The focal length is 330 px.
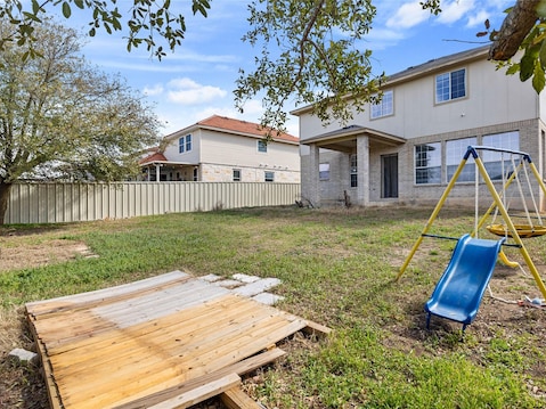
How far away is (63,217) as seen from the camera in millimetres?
14347

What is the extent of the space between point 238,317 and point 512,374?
2.41 meters

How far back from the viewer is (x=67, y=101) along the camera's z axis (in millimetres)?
11170

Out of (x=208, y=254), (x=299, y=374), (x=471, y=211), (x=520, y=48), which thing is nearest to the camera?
(x=520, y=48)

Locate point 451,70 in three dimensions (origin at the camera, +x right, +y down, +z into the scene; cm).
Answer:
(706, -529, 1249)

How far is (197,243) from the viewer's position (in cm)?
819

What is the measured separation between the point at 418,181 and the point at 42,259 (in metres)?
13.0

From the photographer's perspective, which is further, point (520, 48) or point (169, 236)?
point (169, 236)

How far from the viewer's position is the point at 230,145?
23891 mm

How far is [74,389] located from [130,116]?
12.2 m

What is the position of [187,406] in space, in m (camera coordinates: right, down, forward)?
(-0.54, 1.28, 2.12)

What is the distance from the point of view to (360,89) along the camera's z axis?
15.4ft

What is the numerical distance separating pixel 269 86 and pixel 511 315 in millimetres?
4213

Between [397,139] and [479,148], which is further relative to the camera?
[397,139]

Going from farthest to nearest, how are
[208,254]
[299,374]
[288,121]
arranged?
[208,254] → [288,121] → [299,374]

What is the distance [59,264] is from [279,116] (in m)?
4.90

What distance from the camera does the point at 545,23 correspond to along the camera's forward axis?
1316 mm

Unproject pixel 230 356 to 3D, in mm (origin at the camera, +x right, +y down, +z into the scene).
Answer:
(-335, 1233, 2700)

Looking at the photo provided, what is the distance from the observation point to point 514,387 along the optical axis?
2.14 metres

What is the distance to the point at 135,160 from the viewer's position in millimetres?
13245

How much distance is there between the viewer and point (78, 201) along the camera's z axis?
14655 millimetres

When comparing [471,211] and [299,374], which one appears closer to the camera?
[299,374]

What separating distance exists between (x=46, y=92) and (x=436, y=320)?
12.3 metres
